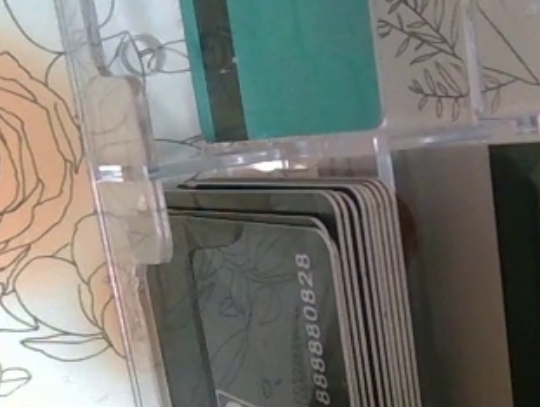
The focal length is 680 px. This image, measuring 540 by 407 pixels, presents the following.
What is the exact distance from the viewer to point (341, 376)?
0.267 ft

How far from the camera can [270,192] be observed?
89 millimetres

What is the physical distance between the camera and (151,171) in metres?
0.129

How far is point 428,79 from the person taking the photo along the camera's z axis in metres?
0.144

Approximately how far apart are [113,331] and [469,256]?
0.071 meters

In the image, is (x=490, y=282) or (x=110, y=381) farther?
(x=110, y=381)

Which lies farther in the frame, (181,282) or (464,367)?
(181,282)

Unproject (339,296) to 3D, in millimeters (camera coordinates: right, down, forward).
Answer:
(8, 11, 80)

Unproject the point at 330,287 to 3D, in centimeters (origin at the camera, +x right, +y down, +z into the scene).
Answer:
(0.7, 1.0, 8.0)

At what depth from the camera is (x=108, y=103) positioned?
0.126m

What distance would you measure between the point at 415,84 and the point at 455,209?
2.52 inches

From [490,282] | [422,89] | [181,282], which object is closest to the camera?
[490,282]

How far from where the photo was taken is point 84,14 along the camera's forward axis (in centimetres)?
12.4

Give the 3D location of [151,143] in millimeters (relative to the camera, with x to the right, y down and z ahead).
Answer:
(-21, -11, 128)

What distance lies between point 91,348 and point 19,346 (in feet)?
0.038

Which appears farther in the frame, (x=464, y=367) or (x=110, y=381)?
(x=110, y=381)

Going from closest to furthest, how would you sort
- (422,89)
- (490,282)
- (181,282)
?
(490,282), (181,282), (422,89)

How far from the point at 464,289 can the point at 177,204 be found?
4.7cm

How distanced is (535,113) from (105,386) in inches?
4.34

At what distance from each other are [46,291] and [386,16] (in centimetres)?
8.4

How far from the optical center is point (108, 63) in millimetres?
125

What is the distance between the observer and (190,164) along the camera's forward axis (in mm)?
130

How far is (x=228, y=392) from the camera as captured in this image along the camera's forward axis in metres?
0.107
